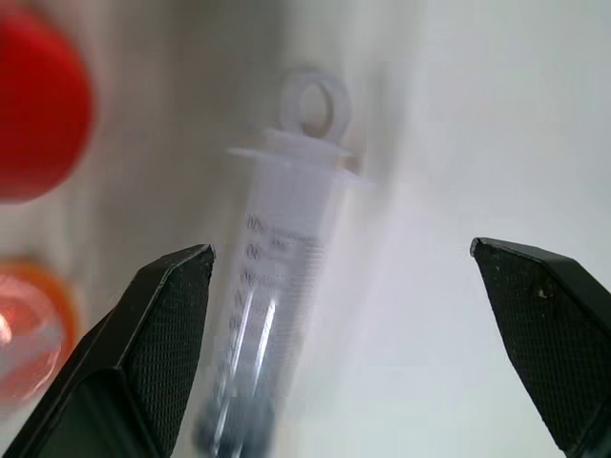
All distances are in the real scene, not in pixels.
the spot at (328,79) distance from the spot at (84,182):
0.09 metres
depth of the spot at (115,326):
0.06 metres
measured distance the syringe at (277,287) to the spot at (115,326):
0.06 metres
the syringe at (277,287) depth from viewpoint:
0.12 metres
